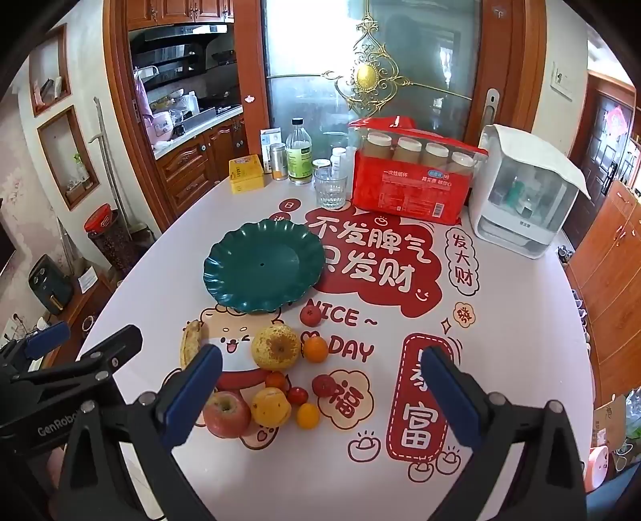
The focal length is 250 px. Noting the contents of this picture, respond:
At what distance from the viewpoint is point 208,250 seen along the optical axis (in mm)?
520

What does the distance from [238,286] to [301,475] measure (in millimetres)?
342

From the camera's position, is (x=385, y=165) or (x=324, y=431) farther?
(x=385, y=165)

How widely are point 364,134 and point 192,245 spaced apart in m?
0.478

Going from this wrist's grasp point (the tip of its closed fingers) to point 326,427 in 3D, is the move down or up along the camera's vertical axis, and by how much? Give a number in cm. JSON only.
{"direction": "down", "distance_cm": 17.2}

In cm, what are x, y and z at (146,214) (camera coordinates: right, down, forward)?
(-110.2, -38.7, 122.0)

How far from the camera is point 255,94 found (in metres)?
0.594

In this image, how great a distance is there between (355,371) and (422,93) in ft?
2.250

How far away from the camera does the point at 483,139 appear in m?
0.455

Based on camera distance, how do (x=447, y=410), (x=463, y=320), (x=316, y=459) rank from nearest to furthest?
(x=447, y=410)
(x=316, y=459)
(x=463, y=320)

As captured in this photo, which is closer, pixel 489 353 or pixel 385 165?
pixel 489 353

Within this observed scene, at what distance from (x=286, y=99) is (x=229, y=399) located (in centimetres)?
79.0

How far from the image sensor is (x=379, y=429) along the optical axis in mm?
288

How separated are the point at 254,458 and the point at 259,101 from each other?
0.881 metres

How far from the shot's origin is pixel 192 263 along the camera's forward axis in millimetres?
493

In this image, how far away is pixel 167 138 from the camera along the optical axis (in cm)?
110.0

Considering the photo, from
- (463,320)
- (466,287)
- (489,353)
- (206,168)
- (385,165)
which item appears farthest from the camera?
(206,168)

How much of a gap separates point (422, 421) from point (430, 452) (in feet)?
0.172

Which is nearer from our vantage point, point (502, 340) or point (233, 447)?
point (233, 447)

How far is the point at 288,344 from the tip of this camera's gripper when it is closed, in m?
0.211

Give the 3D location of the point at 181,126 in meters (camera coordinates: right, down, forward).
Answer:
(-0.897, -0.953, 1.159)

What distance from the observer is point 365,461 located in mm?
259

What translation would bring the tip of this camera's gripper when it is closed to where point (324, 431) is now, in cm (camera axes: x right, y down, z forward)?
(0.3, 17.8, 16.0)

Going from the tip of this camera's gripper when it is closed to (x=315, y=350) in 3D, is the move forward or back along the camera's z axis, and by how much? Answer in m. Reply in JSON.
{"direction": "forward", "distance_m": 0.208}

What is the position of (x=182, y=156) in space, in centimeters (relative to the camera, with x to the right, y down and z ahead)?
(-89.1, -76.5, 124.1)

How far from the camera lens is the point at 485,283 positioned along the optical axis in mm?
450

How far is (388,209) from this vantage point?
57.6 centimetres
